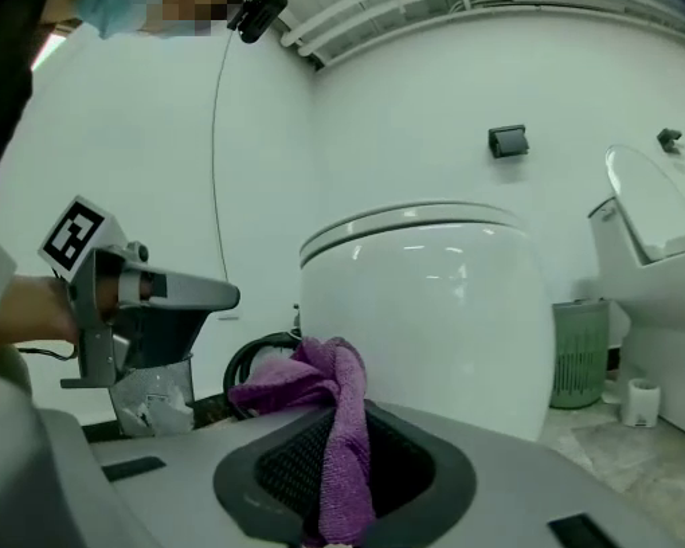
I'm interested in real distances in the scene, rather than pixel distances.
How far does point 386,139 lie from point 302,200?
2.051 ft

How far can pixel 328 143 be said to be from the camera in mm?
1353

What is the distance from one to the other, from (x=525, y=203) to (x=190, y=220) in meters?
1.357

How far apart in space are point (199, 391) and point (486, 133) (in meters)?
1.676

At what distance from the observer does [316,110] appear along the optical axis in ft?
4.842

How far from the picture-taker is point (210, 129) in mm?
729

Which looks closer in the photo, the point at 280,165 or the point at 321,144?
the point at 280,165

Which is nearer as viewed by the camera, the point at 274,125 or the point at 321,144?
the point at 274,125

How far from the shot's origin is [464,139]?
34.54 inches

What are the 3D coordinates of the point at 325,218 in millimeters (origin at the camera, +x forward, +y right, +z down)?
(1285, -106, -355)

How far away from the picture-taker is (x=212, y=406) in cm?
52.0

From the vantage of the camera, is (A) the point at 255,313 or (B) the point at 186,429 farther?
(A) the point at 255,313

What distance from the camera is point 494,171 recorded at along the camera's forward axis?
78.8cm

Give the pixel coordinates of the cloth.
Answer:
(318, 378)

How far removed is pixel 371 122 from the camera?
118.6cm

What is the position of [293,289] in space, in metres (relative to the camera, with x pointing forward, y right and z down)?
(1.018, -0.249, 0.076)

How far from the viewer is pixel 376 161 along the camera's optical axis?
44.69 inches

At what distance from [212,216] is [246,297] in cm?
34.6
